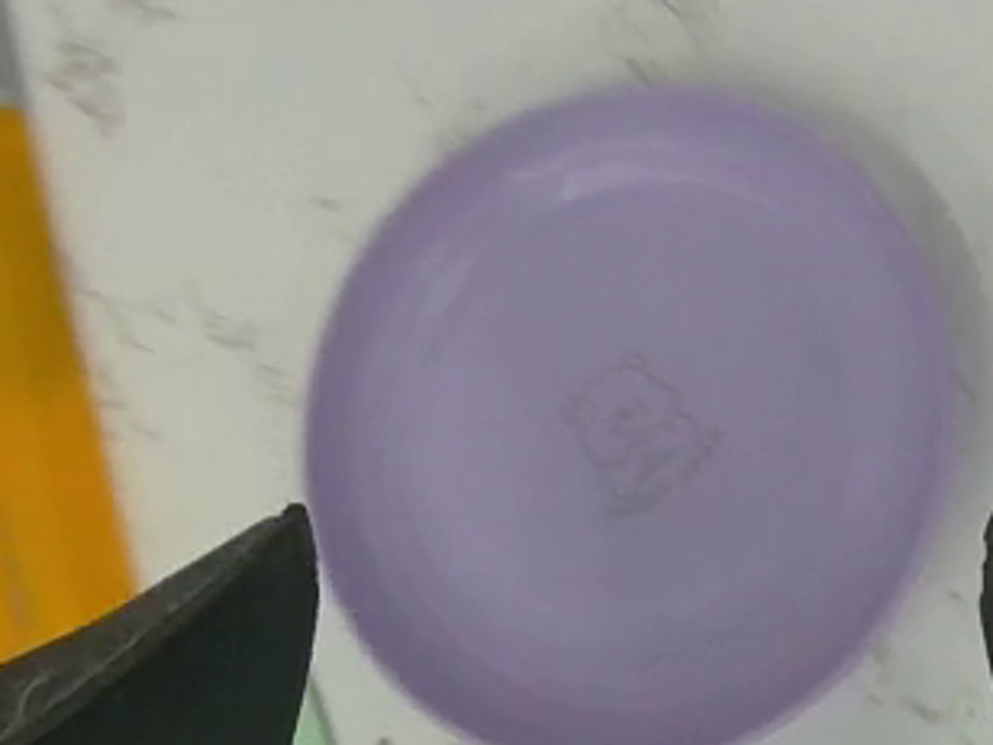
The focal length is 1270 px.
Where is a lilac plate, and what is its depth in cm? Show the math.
Location: (636, 407)
Edge pixels: (307, 427), (949, 427)
Size in the image = 949 − 307 = 642 px
Physical size ≈ 19.5 cm
Distance from the camera = focal length × physical size / size in the image = 1270 × 19.5 / 642 = 38.6 cm
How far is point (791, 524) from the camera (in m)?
0.363
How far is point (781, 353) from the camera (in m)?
0.373
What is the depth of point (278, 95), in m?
0.454
